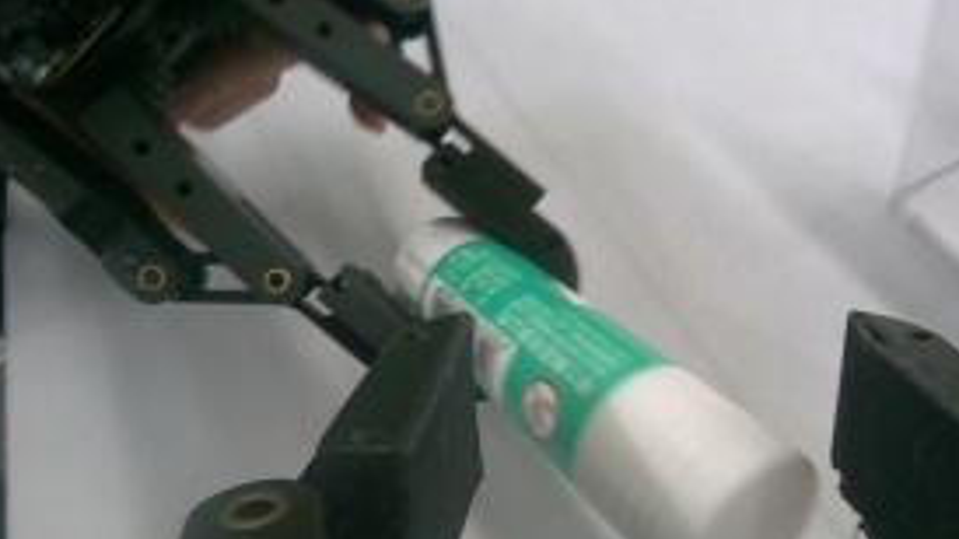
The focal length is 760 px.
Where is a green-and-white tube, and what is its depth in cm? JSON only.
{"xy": [677, 463], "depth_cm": 10.6}
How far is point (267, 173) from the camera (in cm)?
30.0
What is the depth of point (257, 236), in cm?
14.5
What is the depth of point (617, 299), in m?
0.233
